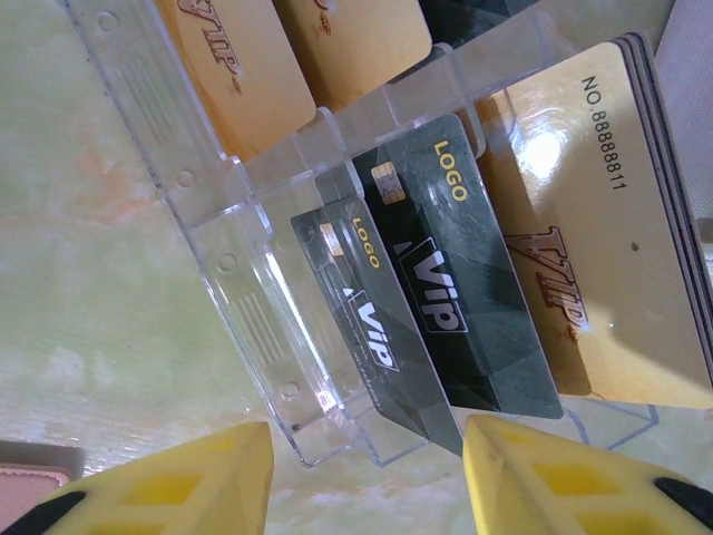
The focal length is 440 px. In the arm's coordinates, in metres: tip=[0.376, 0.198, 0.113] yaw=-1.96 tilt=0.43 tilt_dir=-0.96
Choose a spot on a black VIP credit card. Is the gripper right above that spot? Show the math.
Black VIP credit card: pixel (338, 234)
Spot straight below the gripper: (310, 336)
Gap right in the picture ~ 0.002 m
Gap up in the picture ~ 0.044 m
Picture right, in the arm's axes = (cos(yaw), sin(yaw)) = (cos(-1.96), sin(-1.96)) = (-0.379, -0.925)
Picture up, in the arm's axes = (-sin(yaw), cos(yaw)) = (0.925, -0.379)
Move = gap right * picture right + gap up * picture up = 0.002 * (-0.379, -0.925) + 0.044 * (0.925, -0.379) = (0.040, -0.019) m
Target = tip + move = (0.376, 0.198) + (0.040, -0.019) = (0.416, 0.179) m
Length of the move = sqrt(0.040**2 + (-0.019)**2) = 0.044 m
Lined up (within 0.02 m)? 0.044 >= 0.02, so no
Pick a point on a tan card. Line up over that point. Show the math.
Tan card: pixel (231, 44)
Spot straight below the gripper: (310, 336)
Gap right in the picture ~ -0.027 m
Gap up in the picture ~ 0.097 m
Picture right, in the arm's axes = (cos(yaw), sin(yaw)) = (cos(-1.96), sin(-1.96)) = (-0.379, -0.925)
Picture up, in the arm's axes = (-sin(yaw), cos(yaw)) = (0.925, -0.379)
Move = gap right * picture right + gap up * picture up = -0.027 * (-0.379, -0.925) + 0.097 * (0.925, -0.379) = (0.100, -0.012) m
Target = tip + move = (0.376, 0.198) + (0.100, -0.012) = (0.476, 0.186) m
Length of the move = sqrt(0.100**2 + (-0.012)**2) = 0.101 m
Lined up already (within 0.02 m)? 0.101 >= 0.02, so no
